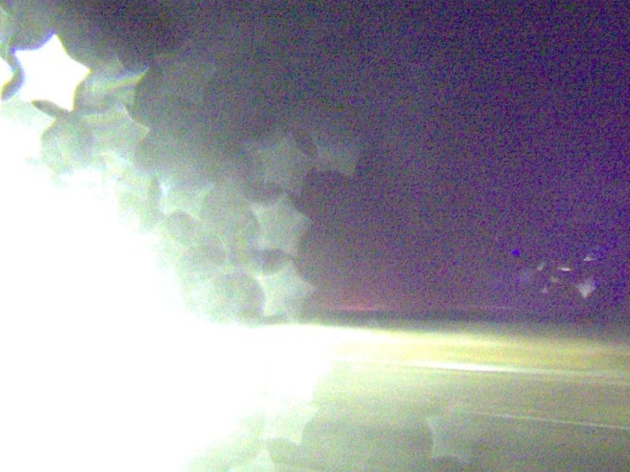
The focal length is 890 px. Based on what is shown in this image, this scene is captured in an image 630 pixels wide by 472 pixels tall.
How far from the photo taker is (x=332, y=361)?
18261 millimetres

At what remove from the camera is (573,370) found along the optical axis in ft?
48.2

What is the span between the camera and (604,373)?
1428 cm

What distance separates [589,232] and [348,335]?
37.4 metres

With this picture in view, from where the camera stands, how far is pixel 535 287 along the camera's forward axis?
191ft

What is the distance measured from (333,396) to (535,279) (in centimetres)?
4813

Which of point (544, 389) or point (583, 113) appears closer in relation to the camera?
point (544, 389)

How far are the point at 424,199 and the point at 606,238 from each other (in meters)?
13.4

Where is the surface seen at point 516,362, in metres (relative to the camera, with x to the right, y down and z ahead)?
(3.56, 2.17, 15.48)

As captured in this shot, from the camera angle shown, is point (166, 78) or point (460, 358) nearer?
point (166, 78)

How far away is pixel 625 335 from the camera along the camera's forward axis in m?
14.4

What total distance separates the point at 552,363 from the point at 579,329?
75 cm

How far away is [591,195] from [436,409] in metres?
47.0

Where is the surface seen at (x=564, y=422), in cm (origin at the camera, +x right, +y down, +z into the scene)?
(277, 200, 968)

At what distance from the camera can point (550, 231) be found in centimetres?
5567

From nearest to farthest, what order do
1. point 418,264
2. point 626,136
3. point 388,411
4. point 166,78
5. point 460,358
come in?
point 166,78 → point 388,411 → point 460,358 → point 418,264 → point 626,136

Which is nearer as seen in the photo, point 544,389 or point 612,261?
point 544,389

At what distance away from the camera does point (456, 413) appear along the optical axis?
34.9 ft

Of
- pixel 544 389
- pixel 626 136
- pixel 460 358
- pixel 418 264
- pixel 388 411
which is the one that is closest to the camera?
pixel 388 411

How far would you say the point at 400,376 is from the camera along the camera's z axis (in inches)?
592

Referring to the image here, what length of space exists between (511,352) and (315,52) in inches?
561

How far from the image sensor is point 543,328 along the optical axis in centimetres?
1533

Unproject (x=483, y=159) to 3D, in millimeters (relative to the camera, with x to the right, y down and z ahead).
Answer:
(12560, -5438, 65876)
